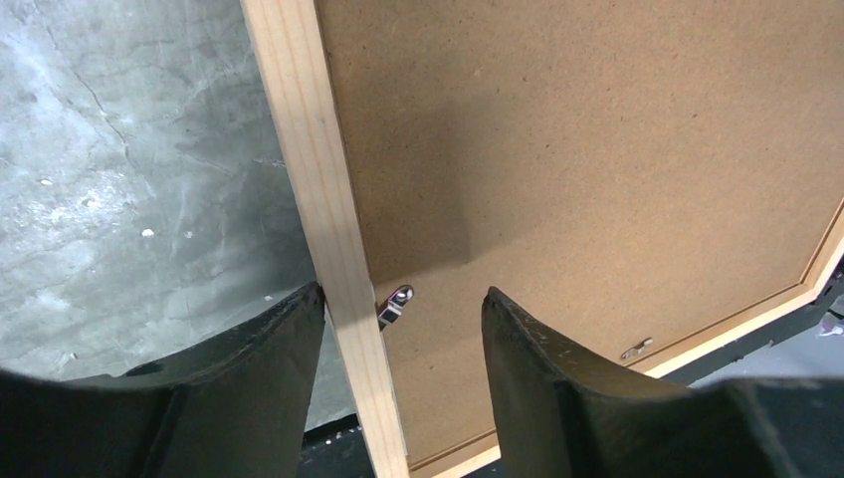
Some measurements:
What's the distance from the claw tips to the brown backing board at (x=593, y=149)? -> 3.6 in
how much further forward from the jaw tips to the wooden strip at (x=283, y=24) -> 0.8 in
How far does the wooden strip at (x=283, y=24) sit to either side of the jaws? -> 1.0 in left
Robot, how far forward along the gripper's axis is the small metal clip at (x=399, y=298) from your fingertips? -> 0.2 in
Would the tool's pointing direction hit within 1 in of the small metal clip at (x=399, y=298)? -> yes
